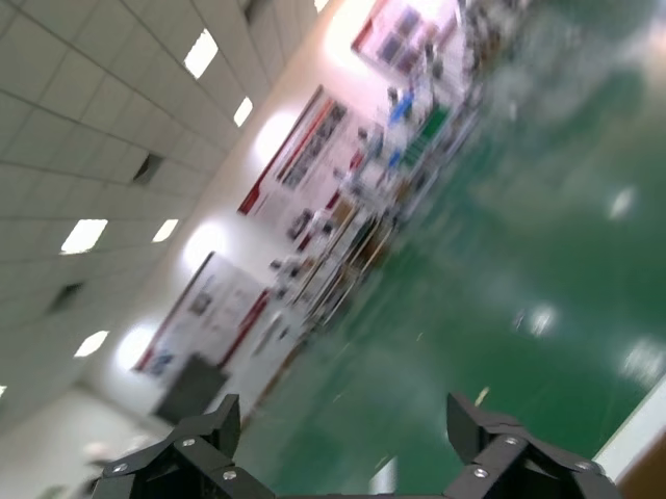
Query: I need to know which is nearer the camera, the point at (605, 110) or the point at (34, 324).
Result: The point at (605, 110).
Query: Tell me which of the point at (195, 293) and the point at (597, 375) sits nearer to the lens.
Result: The point at (597, 375).
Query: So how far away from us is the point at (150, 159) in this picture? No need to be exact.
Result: 4.9 m.
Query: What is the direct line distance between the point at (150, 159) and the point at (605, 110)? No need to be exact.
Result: 4.6 m.
